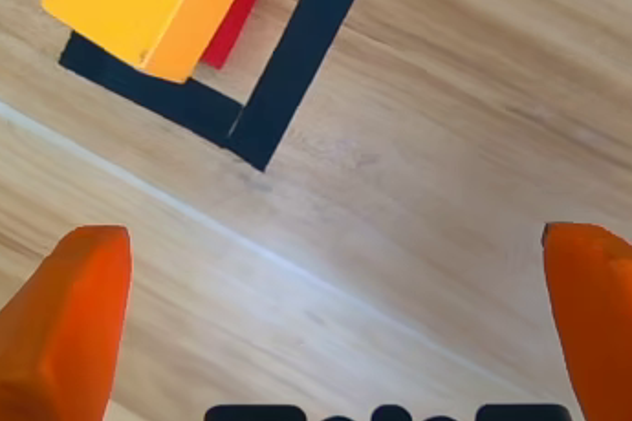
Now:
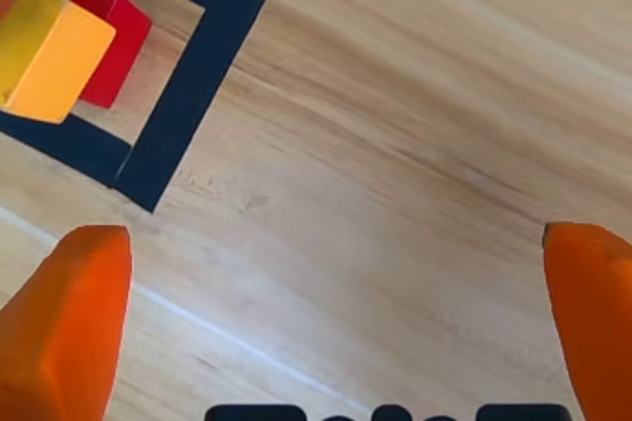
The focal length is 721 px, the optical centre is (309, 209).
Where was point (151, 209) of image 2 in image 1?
[262, 168]
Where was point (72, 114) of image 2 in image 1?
[191, 75]
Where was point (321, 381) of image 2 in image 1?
[430, 338]
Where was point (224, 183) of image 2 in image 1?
[335, 142]
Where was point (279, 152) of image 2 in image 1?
[390, 111]
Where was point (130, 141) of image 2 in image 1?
[242, 101]
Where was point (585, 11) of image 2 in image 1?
out of view
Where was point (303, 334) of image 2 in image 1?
[412, 290]
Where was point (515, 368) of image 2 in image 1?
hidden
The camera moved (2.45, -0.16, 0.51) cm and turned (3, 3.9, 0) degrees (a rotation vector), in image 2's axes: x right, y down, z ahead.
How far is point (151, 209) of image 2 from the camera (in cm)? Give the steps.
Same point in image 1: (262, 168)
Lens distortion: small
Corrected for the turn = (262, 168) rotated by (-3, -3.9, 0) degrees = (213, 206)
Parallax in x = 213 - 151 = 62 px
Pixels from centre = 213 - 309 = -96 px
Depth = (focal length * move right - pixels from centre * move ahead) / parallax = (721 * 2.45 - (-96) * 0.51) / 62 = (1766.45 - (-48.96)) / 62 = 1815.41 / 62 = 29.3 cm
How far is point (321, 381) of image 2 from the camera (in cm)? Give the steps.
Same point in image 1: (430, 338)
Lens distortion: small
Corrected for the turn = (430, 338) rotated by (-3, -3.9, 0) degrees = (381, 376)
Parallax in x = 381 - 321 = 60 px
Pixels from centre = 381 - 309 = 72 px
Depth = (focal length * move right - pixels from centre * move ahead) / parallax = (721 * 2.45 - 72 * 0.51) / 60 = (1766.45 - 36.72) / 60 = 1729.73 / 60 = 28.8 cm
